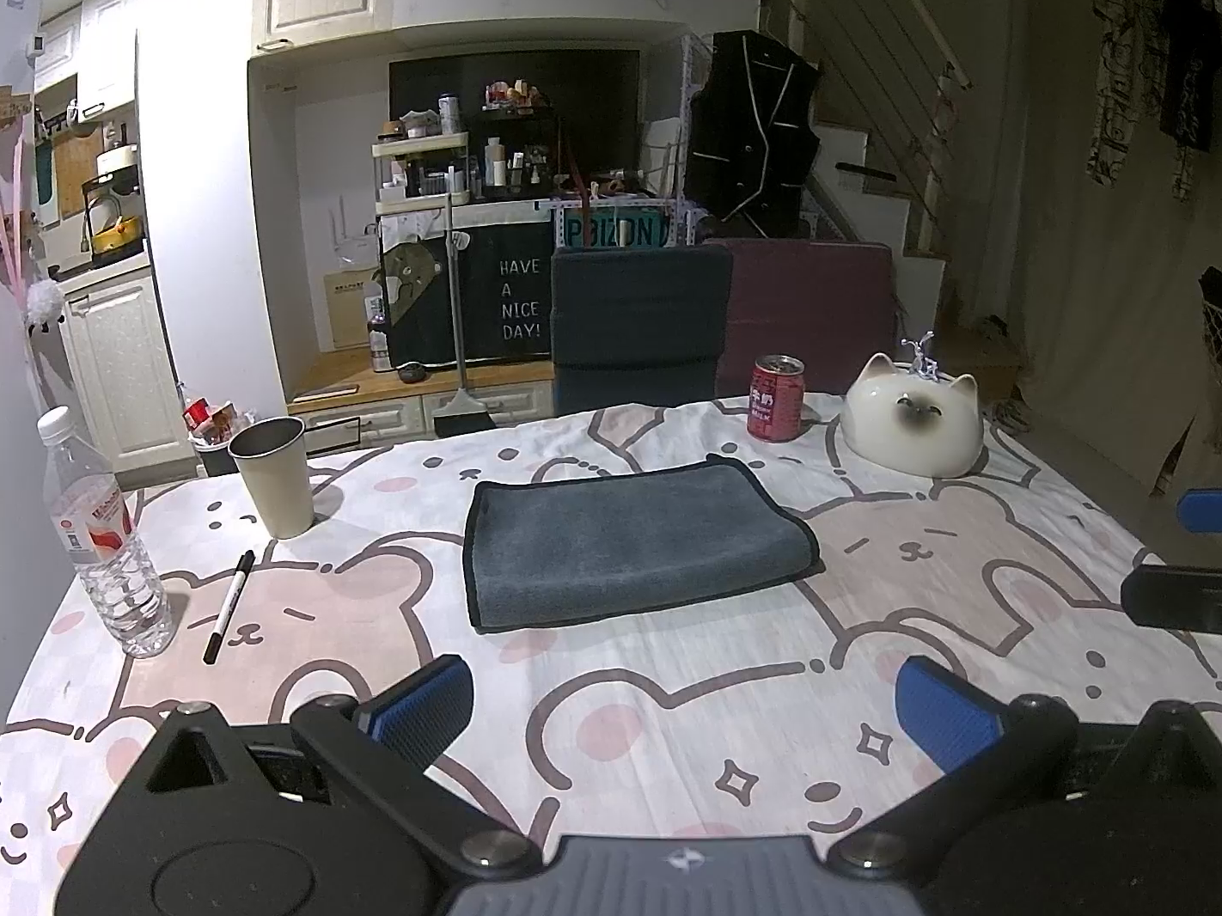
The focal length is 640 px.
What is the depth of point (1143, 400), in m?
2.19
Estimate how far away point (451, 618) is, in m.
0.49
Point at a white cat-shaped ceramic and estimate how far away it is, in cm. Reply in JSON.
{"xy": [907, 422], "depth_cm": 68.4}
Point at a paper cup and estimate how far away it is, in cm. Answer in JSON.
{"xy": [267, 453], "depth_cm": 49.4}
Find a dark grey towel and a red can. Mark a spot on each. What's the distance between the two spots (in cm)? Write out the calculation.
Dark grey towel: pixel (554, 553), depth ≈ 54.3 cm
Red can: pixel (779, 379), depth ≈ 71.6 cm
Offset across the image ≈ 28.8 cm
Depth offset = 71.6 - 54.3 = 17.3 cm
Straight-line distance = √(offset across the image² + depth offset²) = √(28.8² + 17.3²) = 33.6 cm
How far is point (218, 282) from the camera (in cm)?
161.6
